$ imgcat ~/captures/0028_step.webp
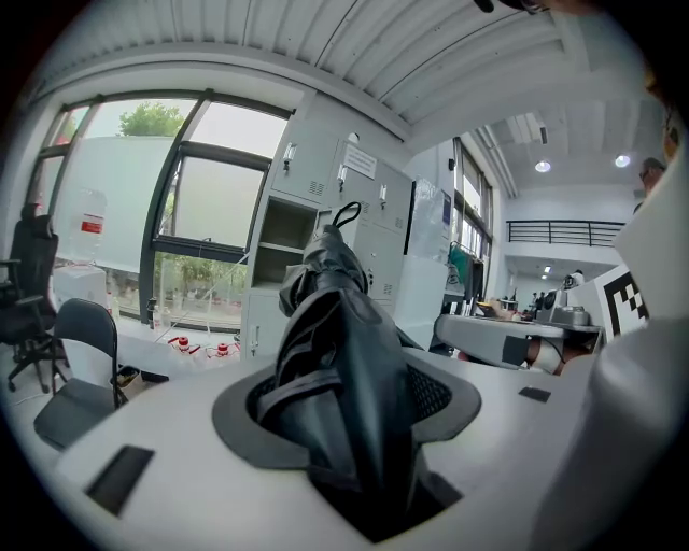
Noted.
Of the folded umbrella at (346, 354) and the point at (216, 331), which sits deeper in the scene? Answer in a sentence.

The point at (216, 331) is the farther one.

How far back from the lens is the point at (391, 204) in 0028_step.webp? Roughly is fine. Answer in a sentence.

The depth is 39 in.

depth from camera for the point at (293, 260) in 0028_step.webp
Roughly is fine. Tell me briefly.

Roughly 45 in from the viewpoint.

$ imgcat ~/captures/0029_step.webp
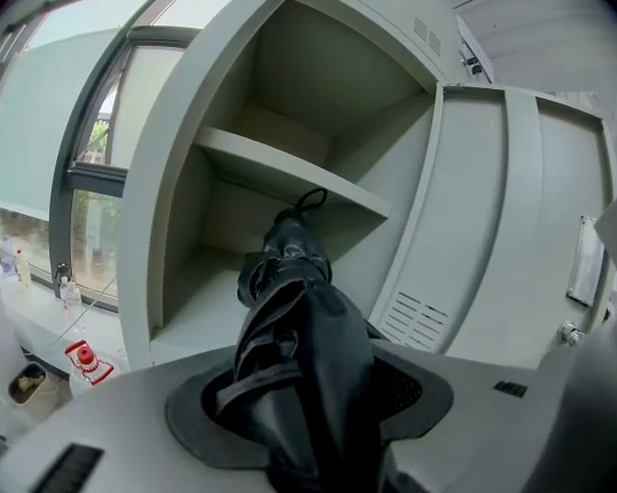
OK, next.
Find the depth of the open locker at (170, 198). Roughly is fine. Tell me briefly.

5 in from the camera.

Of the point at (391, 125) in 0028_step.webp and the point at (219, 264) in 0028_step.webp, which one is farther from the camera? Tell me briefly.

The point at (391, 125) in 0028_step.webp.

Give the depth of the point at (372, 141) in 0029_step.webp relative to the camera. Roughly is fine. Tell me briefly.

Estimated at 13 in.

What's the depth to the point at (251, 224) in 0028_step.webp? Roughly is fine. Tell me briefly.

51 in.

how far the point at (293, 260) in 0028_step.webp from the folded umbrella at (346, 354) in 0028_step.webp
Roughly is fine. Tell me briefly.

Straight line: 45 in.

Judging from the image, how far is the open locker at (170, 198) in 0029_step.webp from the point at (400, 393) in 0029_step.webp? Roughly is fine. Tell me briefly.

approx 8 in

